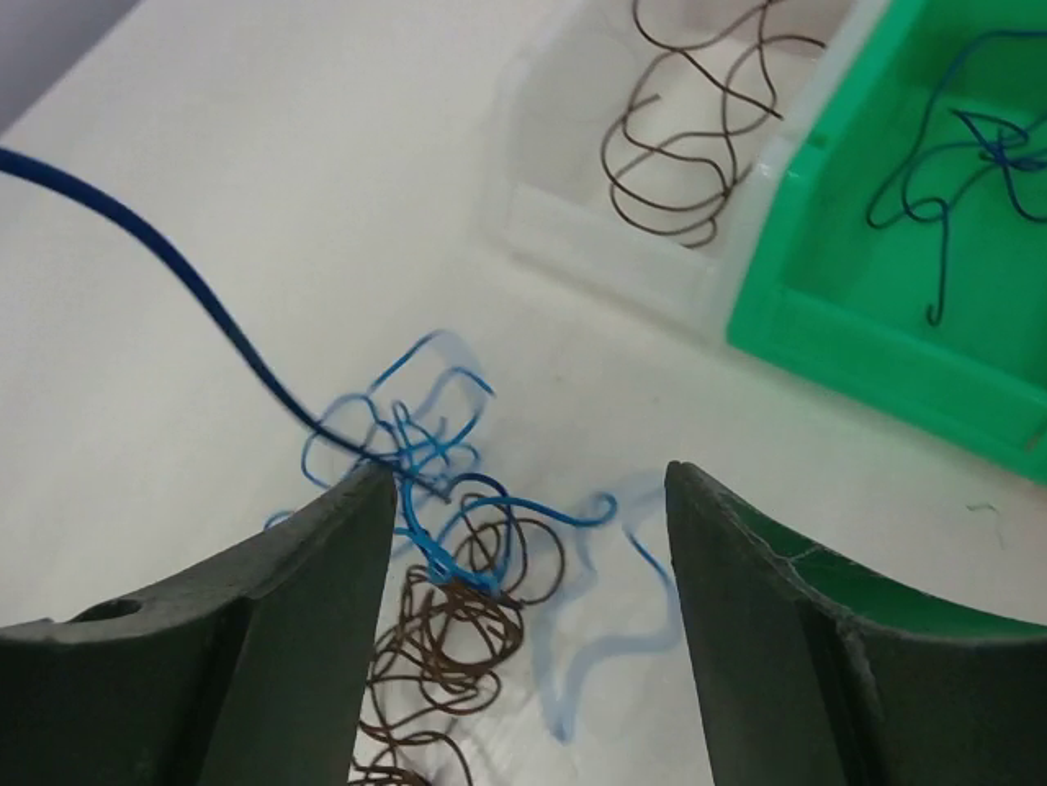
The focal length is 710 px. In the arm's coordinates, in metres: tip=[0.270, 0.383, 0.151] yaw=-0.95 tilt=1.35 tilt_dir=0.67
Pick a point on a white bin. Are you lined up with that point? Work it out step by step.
White bin: at (578, 69)
Spot straight below the gripper: (609, 594)
Gap right in the picture ~ 0.004 m
Gap up in the picture ~ 0.214 m
Picture right, in the arm's axes = (cos(yaw), sin(yaw)) = (cos(-0.95), sin(-0.95)) = (0.582, -0.813)
Picture up, in the arm's axes = (-sin(yaw), cos(yaw)) = (0.813, 0.582)
Move = gap right * picture right + gap up * picture up = 0.004 * (0.582, -0.813) + 0.214 * (0.813, 0.582) = (0.176, 0.121) m
Target = tip + move = (0.270, 0.383) + (0.176, 0.121) = (0.446, 0.504) m
Length of the move = sqrt(0.176**2 + 0.121**2) = 0.214 m
Lined up (within 0.02 m)? 0.214 >= 0.02, so no
